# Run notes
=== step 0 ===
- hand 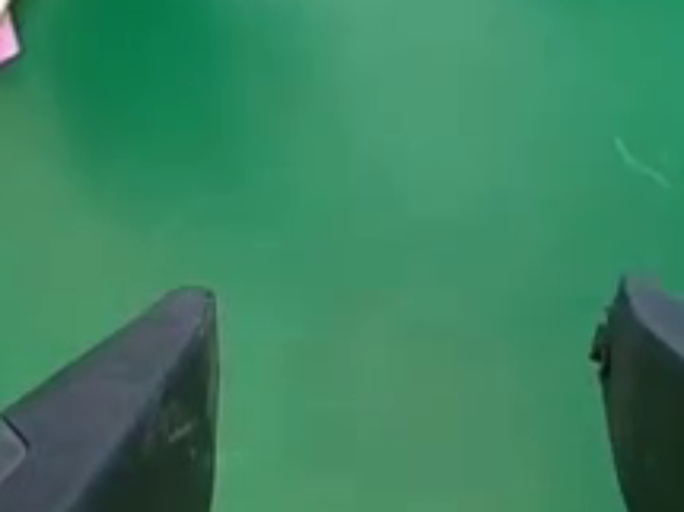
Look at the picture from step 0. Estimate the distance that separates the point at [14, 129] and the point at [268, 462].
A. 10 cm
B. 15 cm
B.

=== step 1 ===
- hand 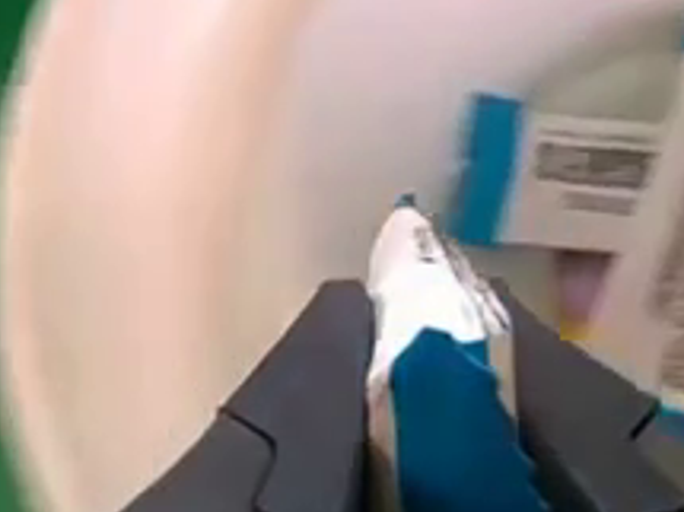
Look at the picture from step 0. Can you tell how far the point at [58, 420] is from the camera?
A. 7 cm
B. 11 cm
A.

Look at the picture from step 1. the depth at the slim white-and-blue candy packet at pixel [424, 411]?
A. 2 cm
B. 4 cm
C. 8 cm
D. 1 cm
C.

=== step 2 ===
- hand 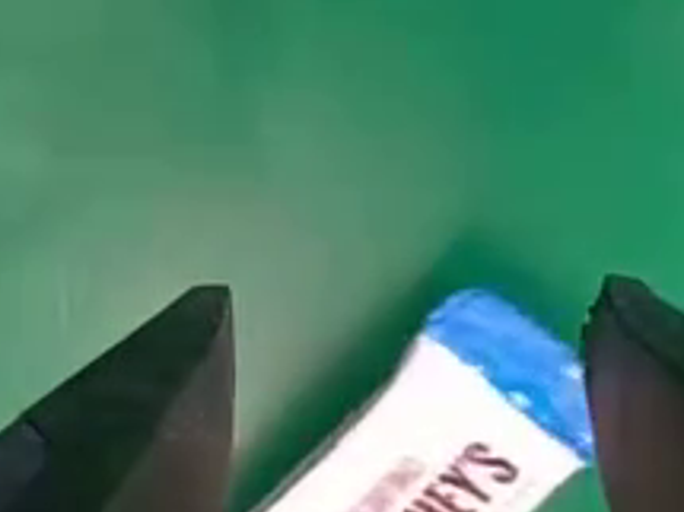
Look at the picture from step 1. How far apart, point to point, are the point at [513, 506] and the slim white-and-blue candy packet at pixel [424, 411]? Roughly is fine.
1 cm

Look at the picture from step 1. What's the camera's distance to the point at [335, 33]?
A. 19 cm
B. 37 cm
A.

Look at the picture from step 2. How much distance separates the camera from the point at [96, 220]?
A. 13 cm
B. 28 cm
A.

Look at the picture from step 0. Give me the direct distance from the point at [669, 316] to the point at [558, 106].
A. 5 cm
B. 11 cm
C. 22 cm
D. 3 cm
C.

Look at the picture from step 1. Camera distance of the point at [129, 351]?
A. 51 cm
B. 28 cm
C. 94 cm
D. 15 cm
D.

